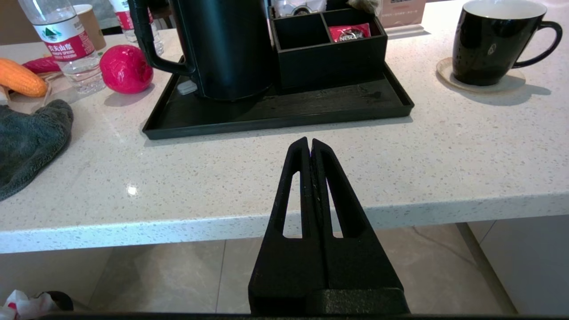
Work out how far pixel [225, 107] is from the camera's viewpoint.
Looks like 0.429 meters.
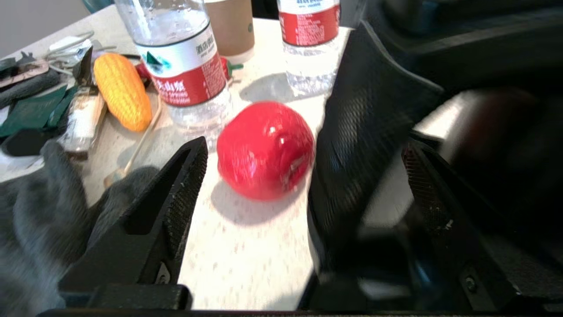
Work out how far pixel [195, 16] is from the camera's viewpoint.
Looks like 0.216 meters.
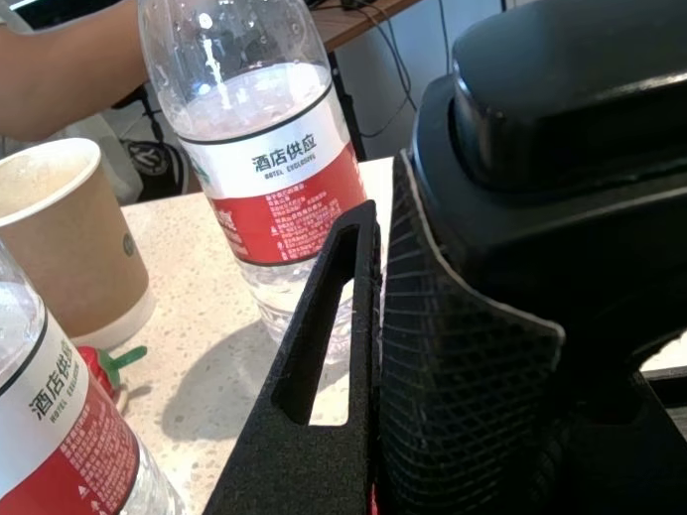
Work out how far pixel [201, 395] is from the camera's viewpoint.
Looks like 0.306 meters.
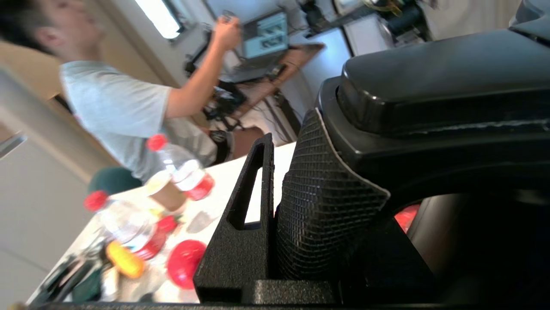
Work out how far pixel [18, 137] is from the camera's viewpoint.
Looks like 1.617 meters.
